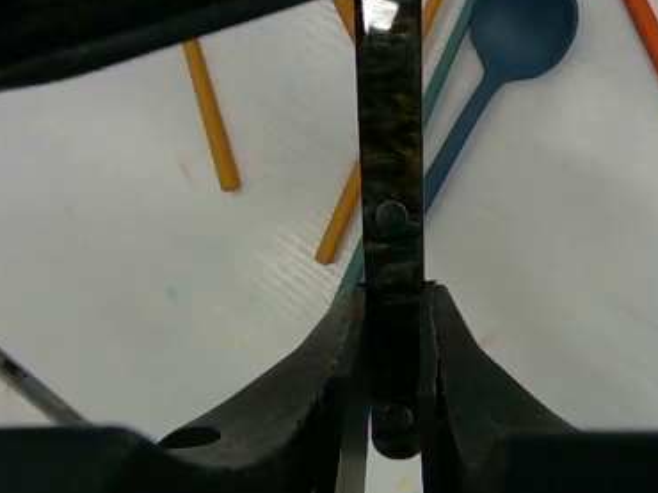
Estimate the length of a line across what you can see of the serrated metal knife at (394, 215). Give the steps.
Physical size ≈ 1.1 cm
Edges: (363, 217), (422, 215)
Size in the image = √((422 − 363)² + (217 − 215)²) = 59 px
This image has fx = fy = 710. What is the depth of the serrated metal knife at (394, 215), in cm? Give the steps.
Depth = focal length × physical size / size in the image = 710 × 1.1 / 59 = 13.2 cm
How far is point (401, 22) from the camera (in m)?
0.124
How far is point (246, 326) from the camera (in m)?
0.305
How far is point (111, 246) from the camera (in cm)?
32.1
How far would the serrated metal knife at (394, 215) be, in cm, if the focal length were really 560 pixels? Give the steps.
Depth = focal length × physical size / size in the image = 560 × 1.1 / 59 = 10.4 cm
